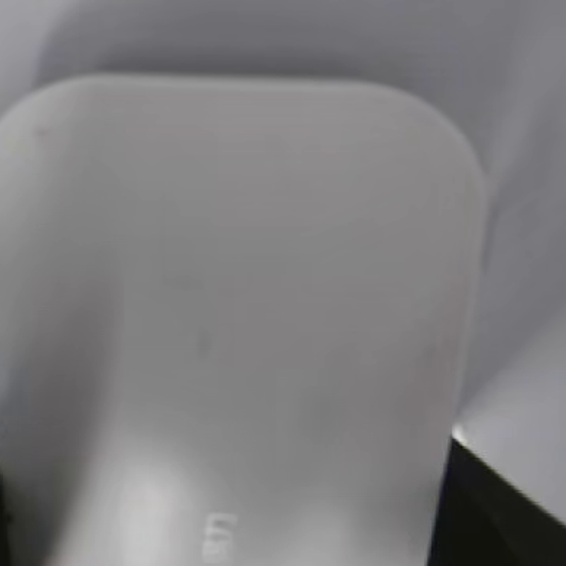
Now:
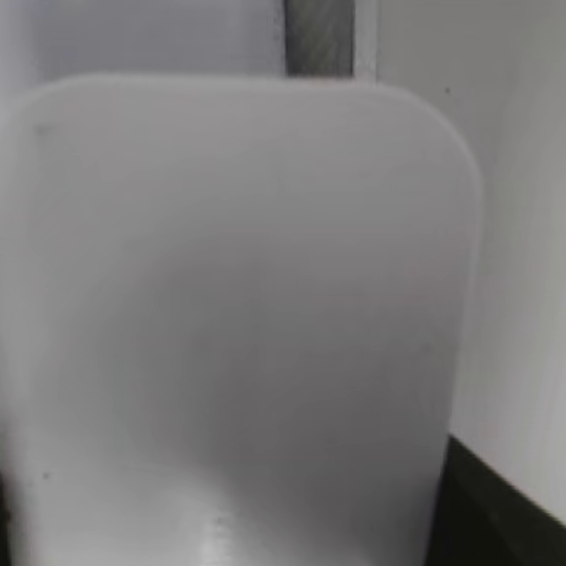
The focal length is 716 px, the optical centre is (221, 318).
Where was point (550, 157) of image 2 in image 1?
out of view
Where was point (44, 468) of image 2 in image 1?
moved
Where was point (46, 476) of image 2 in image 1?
moved
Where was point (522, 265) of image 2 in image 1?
out of view
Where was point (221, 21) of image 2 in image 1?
out of view
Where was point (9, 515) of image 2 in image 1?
on the gripper
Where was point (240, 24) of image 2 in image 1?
out of view
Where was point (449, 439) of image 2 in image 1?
on the gripper
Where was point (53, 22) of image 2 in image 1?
out of view
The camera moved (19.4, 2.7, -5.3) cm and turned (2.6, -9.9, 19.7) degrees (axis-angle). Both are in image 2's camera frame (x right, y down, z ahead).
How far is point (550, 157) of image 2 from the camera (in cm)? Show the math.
Same point in image 1: out of view, so can't triangulate
Depth ≈ 16.5 cm
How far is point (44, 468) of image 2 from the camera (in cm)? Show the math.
Same point in image 1: it moved, so can't triangulate
Depth ≈ 10.5 cm
